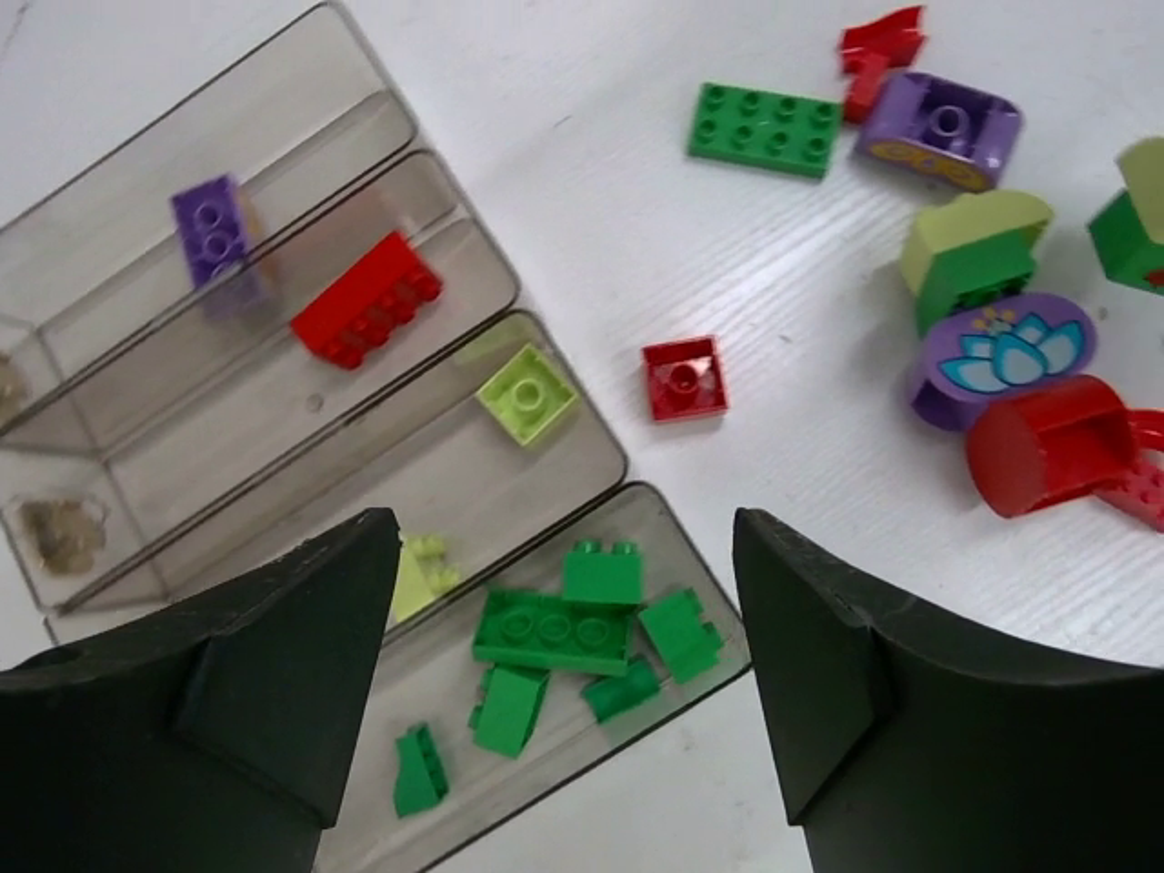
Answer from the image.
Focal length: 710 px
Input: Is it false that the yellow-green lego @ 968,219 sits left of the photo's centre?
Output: yes
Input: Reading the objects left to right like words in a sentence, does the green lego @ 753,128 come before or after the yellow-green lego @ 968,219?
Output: before
